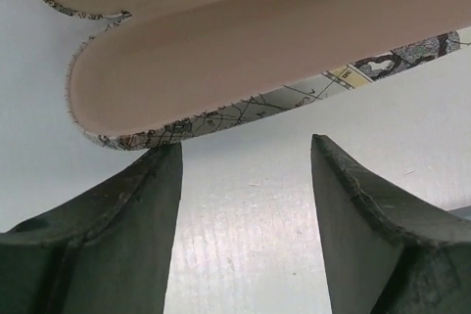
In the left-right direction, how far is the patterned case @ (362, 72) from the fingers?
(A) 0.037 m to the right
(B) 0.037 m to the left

(A)

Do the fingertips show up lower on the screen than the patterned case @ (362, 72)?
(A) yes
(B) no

(A)

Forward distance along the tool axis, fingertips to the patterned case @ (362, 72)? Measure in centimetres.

0.8 cm

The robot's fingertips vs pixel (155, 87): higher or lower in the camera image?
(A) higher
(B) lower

(B)

